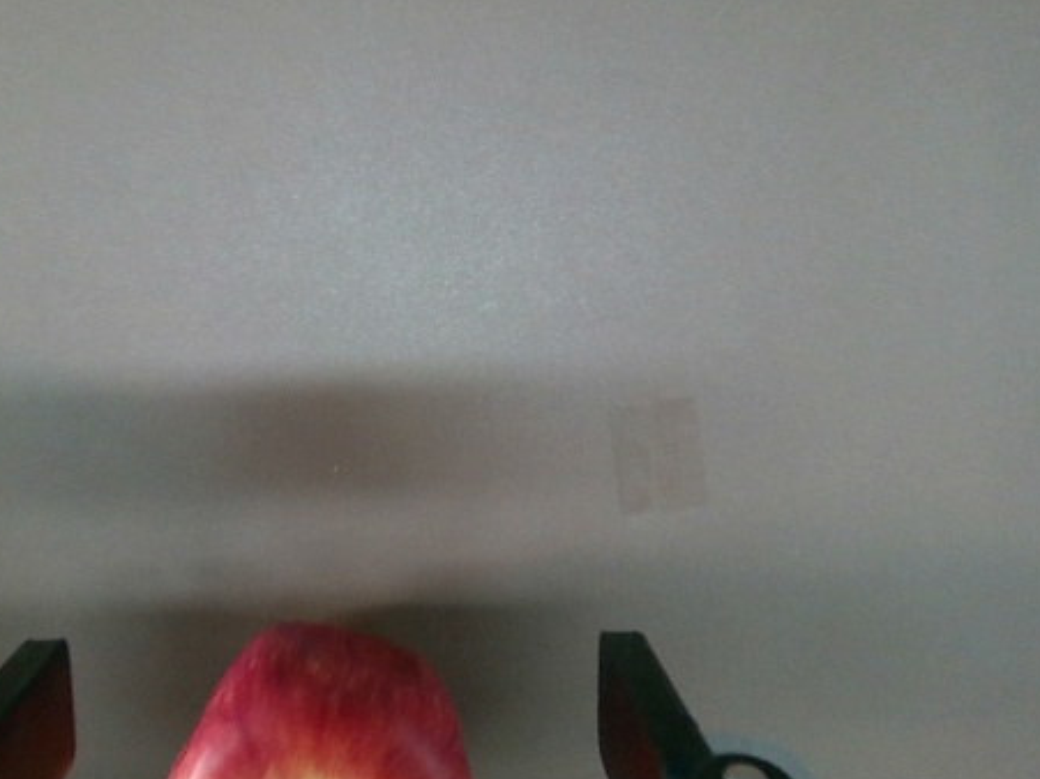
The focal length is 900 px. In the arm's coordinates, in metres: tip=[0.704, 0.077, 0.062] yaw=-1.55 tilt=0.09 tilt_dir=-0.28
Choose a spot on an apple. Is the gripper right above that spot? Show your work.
Apple: at (314, 770)
Spot straight below the gripper: (351, 555)
Error right in the picture ≈ -0.007 m
Error up in the picture ≈ -0.025 m
Picture right, in the arm's axes = (cos(yaw), sin(yaw)) = (cos(-1.55), sin(-1.55)) = (0.021, -1.000)
Picture up, in the arm's axes = (-sin(yaw), cos(yaw)) = (1.000, 0.021)
Move = error right * picture right + error up * picture up = -0.007 * (0.021, -1.000) + (-0.025) * (1.000, 0.021) = (-0.025, 0.006) m
Target = tip + move = (0.704, 0.077) + (-0.025, 0.006) = (0.679, 0.083) m
Distance to move = sqrt((-0.025)^2 + 0.006^2) = 0.026 m
Lined up (within 0.02 m)? 0.026 >= 0.02, so no
